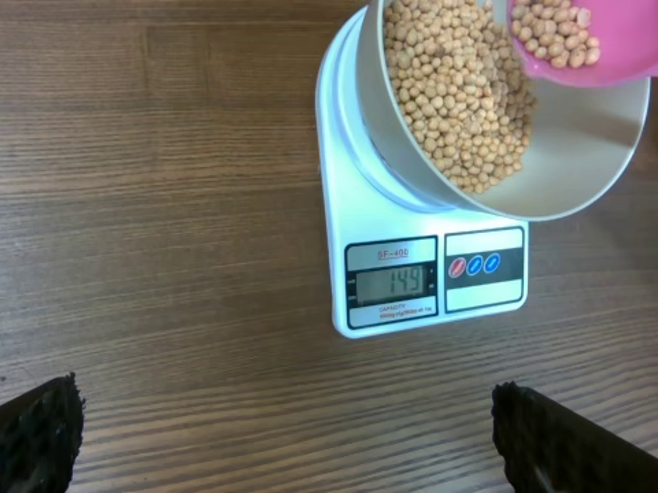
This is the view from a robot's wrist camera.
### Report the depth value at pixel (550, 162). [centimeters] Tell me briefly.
Depth: 28.0 cm.

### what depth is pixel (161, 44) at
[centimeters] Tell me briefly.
Depth: 26.0 cm.

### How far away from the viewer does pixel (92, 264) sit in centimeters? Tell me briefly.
About 24.3 cm from the camera.

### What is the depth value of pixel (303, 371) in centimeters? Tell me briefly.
28.7 cm or so.

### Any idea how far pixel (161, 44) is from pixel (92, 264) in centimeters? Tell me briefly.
Around 13.7 cm.

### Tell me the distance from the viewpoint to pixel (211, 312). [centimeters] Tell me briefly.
I'd estimate 26.7 cm.

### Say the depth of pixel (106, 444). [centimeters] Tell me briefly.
The camera is 24.4 cm from pixel (106, 444).

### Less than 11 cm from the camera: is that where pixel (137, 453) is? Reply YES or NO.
NO

